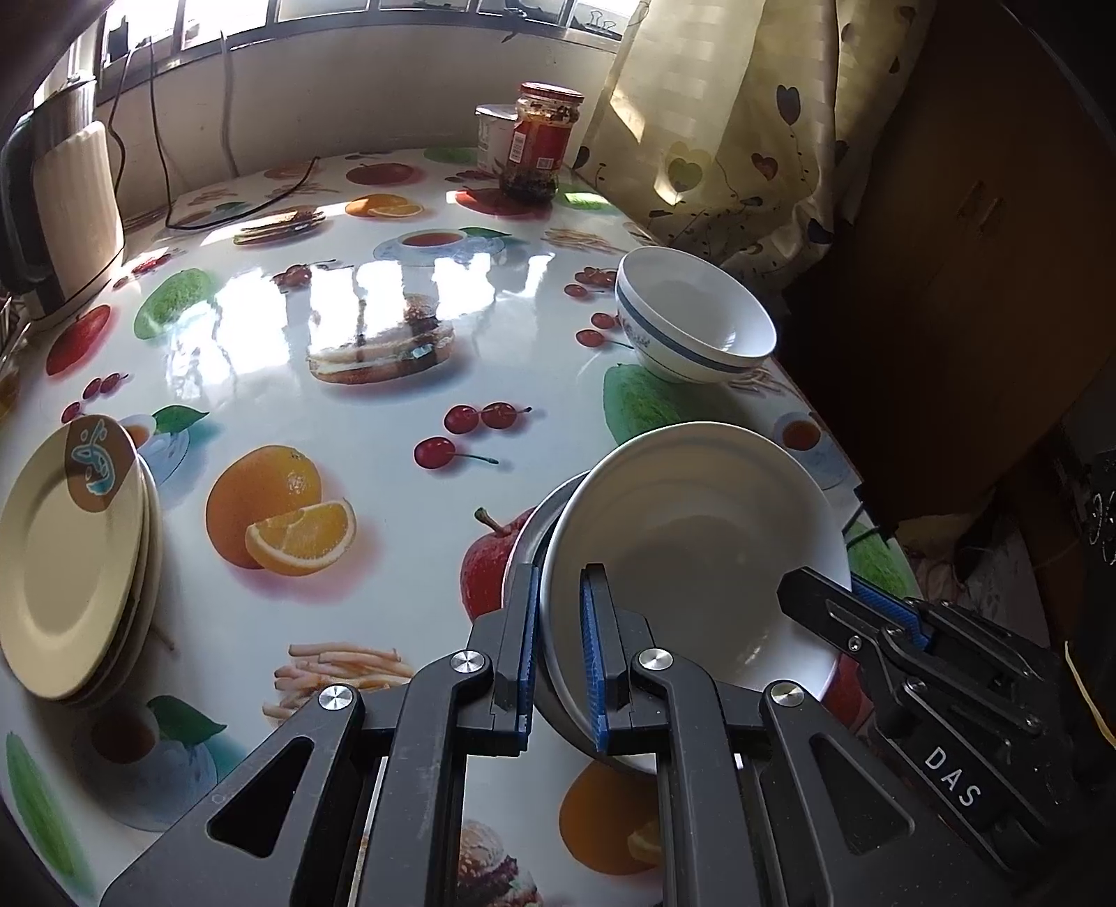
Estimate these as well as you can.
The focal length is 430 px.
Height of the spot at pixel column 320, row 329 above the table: 0.000 metres
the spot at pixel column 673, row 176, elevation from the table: 0.045 metres
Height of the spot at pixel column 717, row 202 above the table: 0.030 metres
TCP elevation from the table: 0.053 metres
